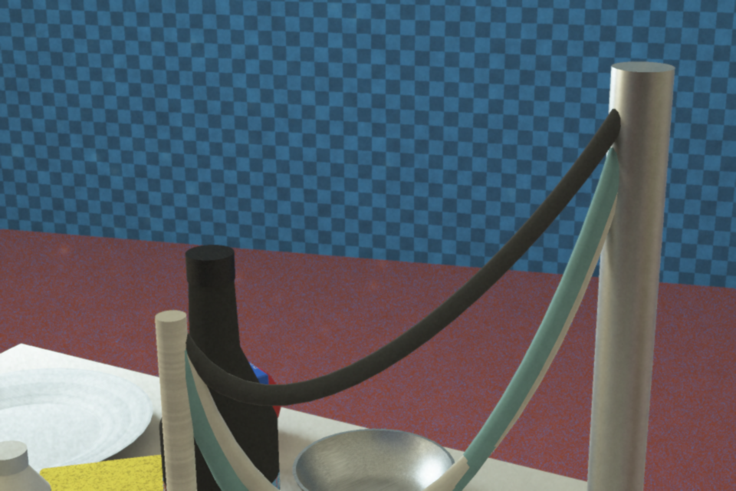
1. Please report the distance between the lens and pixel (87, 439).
1.12 m
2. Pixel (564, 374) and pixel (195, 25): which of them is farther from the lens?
pixel (195, 25)
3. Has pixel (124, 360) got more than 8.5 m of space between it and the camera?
no
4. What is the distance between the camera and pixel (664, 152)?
0.51 m
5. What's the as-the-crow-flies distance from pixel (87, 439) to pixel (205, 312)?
0.46 m
